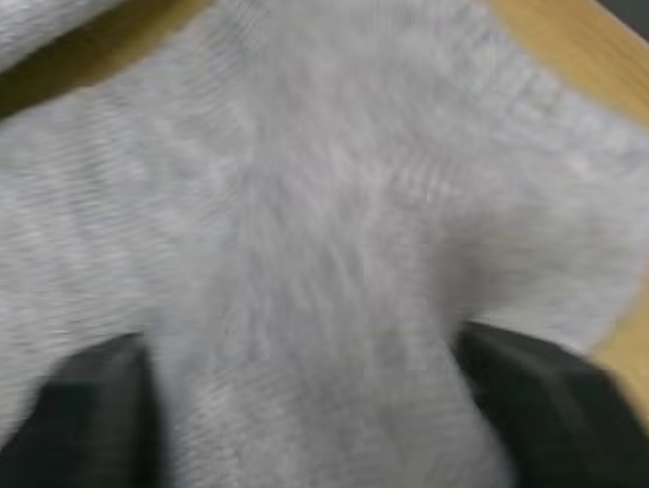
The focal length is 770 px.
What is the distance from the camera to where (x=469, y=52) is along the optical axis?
125 mm

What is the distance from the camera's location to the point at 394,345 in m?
0.09

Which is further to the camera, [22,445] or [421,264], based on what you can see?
[421,264]

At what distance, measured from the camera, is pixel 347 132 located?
110 mm

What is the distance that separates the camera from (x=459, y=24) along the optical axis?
0.13 meters

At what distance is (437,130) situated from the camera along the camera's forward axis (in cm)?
11.5

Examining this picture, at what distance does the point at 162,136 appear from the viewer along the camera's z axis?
11.6 cm

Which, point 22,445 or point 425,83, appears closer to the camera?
point 22,445

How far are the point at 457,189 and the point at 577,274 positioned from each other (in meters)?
0.02

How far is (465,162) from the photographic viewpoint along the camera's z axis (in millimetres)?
114

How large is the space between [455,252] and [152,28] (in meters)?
0.07

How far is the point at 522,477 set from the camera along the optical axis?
0.259 ft

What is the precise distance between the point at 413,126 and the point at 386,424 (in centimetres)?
4.9

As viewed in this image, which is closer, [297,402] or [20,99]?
[297,402]

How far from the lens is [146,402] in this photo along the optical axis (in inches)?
3.32

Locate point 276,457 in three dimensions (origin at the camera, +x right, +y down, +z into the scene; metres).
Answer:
(-0.005, 0.023, 0.082)

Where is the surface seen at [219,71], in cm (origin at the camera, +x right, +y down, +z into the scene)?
(-1.7, -2.7, 12.2)

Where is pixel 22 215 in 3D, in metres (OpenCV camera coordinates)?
(-0.043, -0.004, 0.107)

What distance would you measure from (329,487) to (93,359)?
2.9 centimetres

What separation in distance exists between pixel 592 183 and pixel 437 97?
27 mm
